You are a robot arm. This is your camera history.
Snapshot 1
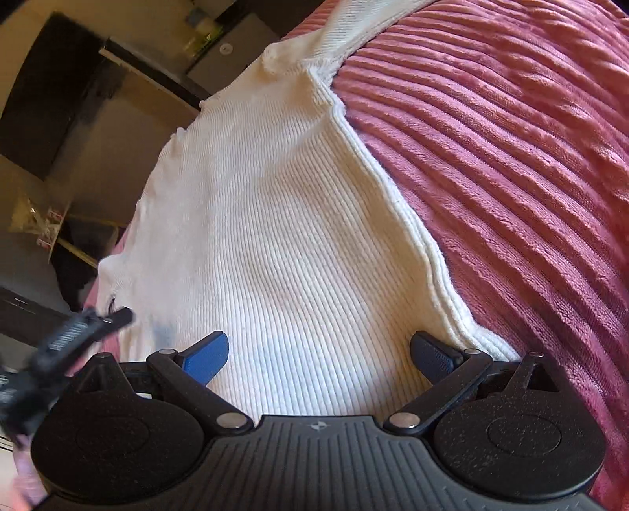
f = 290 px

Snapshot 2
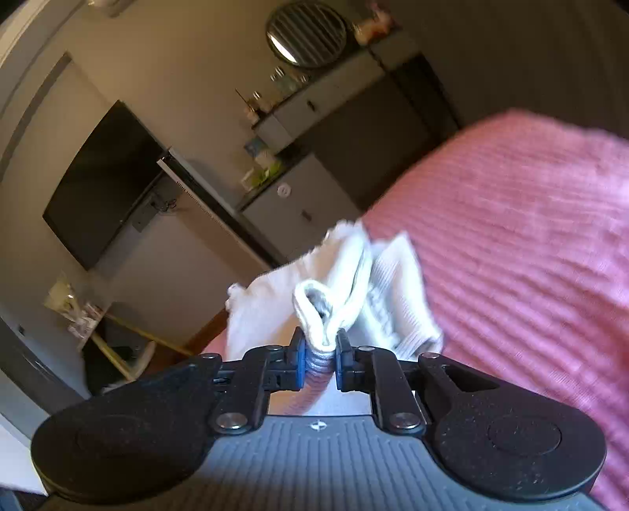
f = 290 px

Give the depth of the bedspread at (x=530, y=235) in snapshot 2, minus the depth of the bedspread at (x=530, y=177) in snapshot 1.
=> 5.8 cm
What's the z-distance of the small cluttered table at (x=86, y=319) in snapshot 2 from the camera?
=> 139.5 cm
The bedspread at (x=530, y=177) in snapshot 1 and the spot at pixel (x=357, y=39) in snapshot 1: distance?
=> 20.8 cm
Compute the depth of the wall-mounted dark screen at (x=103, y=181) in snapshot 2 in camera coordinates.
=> 133.4 cm
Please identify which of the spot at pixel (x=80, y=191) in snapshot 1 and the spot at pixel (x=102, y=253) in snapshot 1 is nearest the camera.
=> the spot at pixel (x=80, y=191) in snapshot 1
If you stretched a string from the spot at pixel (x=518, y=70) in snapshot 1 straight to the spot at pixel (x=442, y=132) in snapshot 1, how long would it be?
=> 7.7 cm
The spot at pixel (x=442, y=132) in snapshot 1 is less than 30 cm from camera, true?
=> yep
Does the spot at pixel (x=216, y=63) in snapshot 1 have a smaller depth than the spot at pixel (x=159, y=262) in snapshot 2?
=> yep
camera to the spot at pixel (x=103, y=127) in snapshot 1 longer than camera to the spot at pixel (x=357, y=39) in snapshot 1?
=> yep
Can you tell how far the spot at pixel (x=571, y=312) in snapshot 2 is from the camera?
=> 11.6 cm
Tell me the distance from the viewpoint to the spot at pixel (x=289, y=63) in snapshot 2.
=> 127.8 cm
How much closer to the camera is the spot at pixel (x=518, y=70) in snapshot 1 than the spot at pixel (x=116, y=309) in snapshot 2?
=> 161.2 cm
